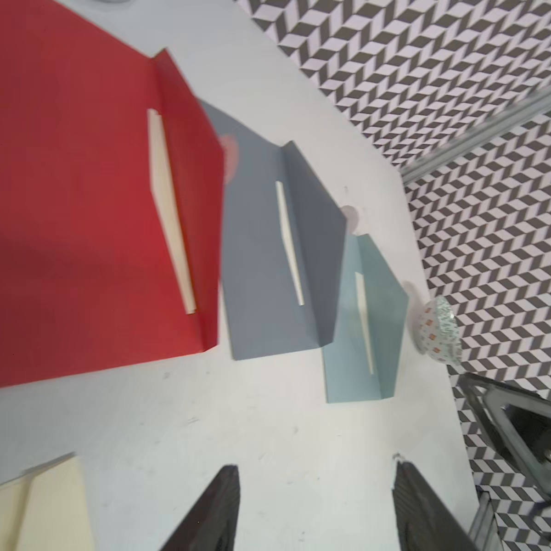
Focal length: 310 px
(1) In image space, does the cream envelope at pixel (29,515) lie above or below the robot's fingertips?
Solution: below
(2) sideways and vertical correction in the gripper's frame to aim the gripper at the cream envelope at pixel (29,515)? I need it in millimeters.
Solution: 122 left, 54 down
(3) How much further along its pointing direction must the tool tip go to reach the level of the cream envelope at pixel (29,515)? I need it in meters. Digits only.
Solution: 0.018
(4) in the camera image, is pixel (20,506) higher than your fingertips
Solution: no
